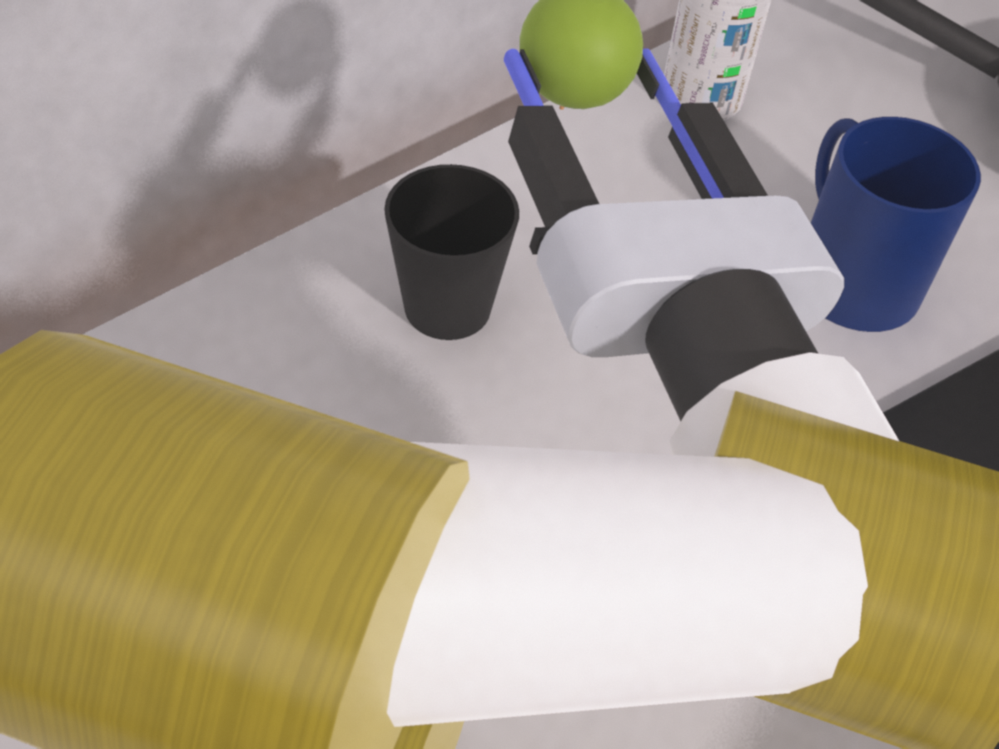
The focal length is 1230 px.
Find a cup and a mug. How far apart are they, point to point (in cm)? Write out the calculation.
Cup: at (449, 227), depth: about 81.8 cm
Mug: at (882, 231), depth: about 77.2 cm
Gap across the image: about 27.4 cm
Depth gap = 81.8 - 77.2 = 4.6 cm
Straight-line distance = sqrt(gap across the image^2 + depth gap^2) = sqrt(27.4^2 + 4.6^2) = 27.8 cm
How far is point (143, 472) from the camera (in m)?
0.279
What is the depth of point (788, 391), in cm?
44.2
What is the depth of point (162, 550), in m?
0.270
